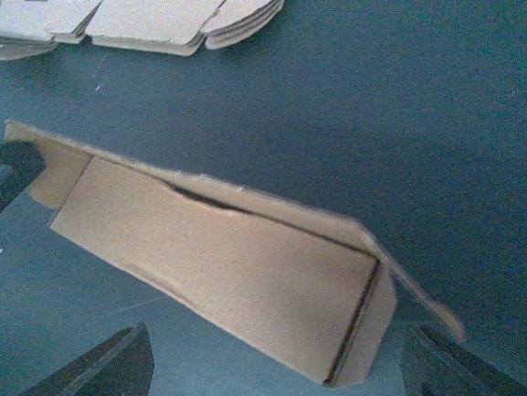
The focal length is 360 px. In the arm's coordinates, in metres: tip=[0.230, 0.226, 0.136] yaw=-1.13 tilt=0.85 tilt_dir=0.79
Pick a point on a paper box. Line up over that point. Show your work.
Paper box: pixel (291, 276)
Going straight down, the gripper lands at: (313, 344)
Error right in the picture ≈ -0.007 m
Error up in the picture ≈ 0.025 m
Picture right, in the arm's axes = (cos(yaw), sin(yaw)) = (cos(-1.13), sin(-1.13)) = (0.427, -0.904)
Picture up, in the arm's axes = (-sin(yaw), cos(yaw)) = (0.904, 0.427)
Move = error right × picture right + error up × picture up = -0.007 × (0.427, -0.904) + 0.025 × (0.904, 0.427) = (0.020, 0.017) m
Goal = tip + move = (0.230, 0.226) + (0.020, 0.017) = (0.250, 0.243) m
Distance to move = √(0.020² + 0.017²) = 0.026 m
Lined up already (within 0.02 m)? 0.026 ≥ 0.02, so no
